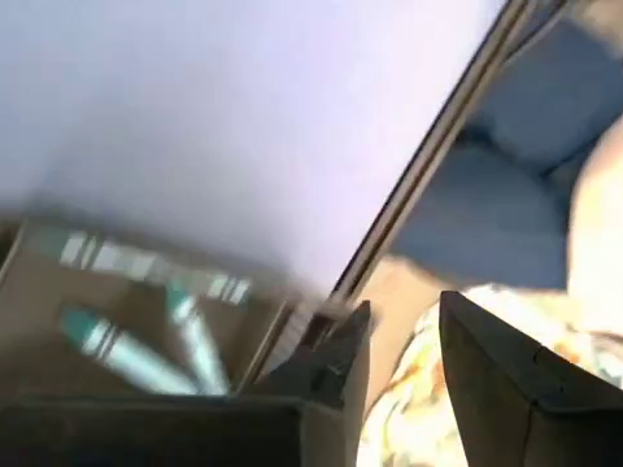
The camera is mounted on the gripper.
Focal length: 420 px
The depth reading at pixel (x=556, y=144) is 554 mm.
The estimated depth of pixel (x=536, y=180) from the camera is 546 mm.
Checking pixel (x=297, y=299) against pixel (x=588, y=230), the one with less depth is pixel (x=297, y=299).
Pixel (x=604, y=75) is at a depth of 540 mm.
